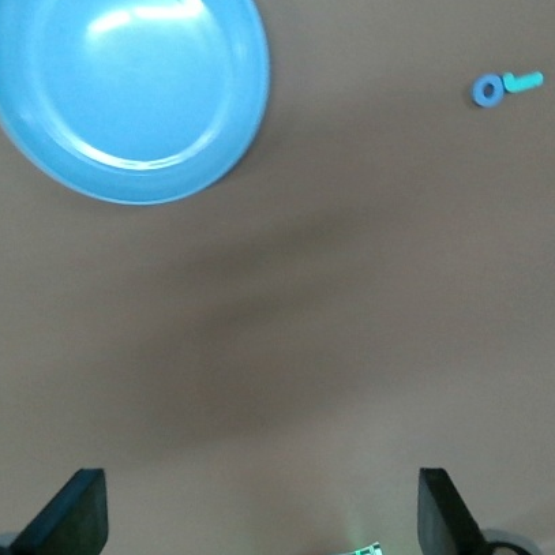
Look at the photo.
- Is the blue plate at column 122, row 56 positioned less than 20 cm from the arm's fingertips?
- No.
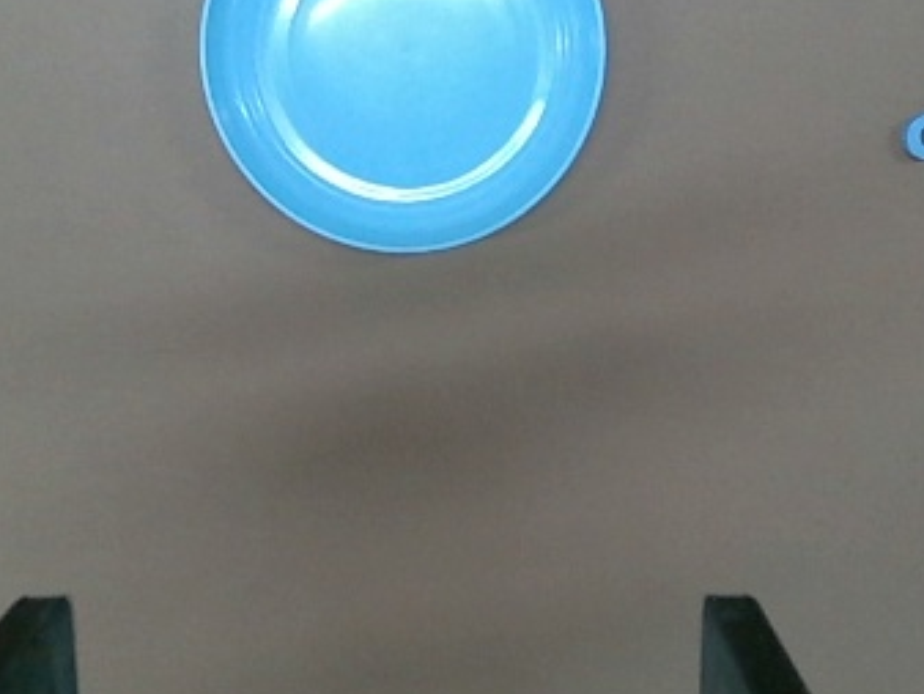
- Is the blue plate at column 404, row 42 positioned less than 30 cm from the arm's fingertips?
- No.
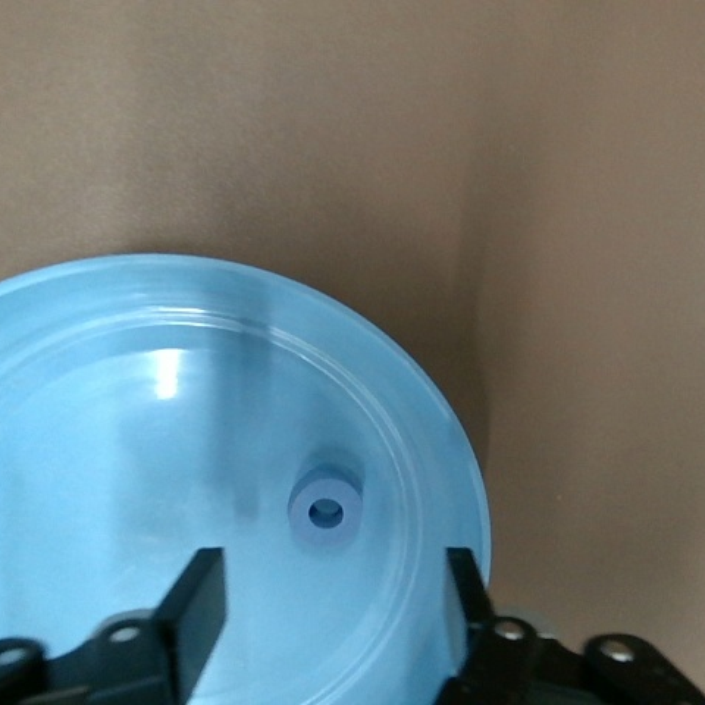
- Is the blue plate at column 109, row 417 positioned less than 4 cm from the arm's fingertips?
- No.
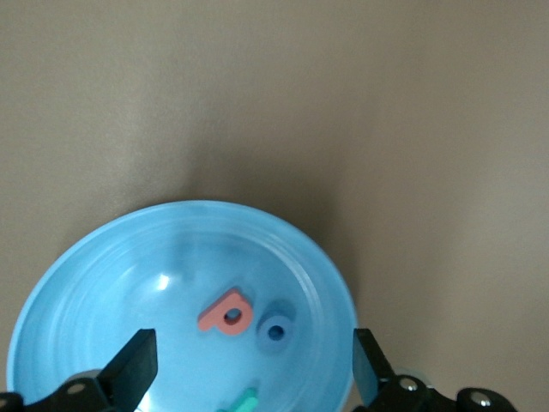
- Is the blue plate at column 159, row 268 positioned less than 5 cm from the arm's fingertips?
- No.
